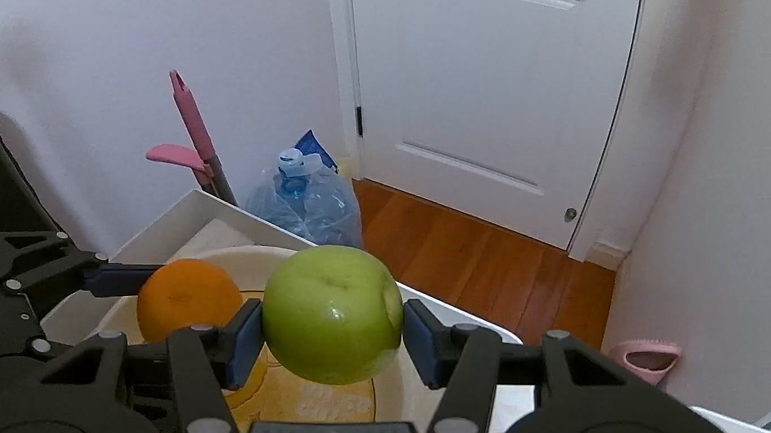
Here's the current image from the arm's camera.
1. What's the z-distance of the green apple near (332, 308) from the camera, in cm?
The camera is 11.8 centimetres from the green apple near (332, 308).
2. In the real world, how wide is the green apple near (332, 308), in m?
About 0.043 metres.
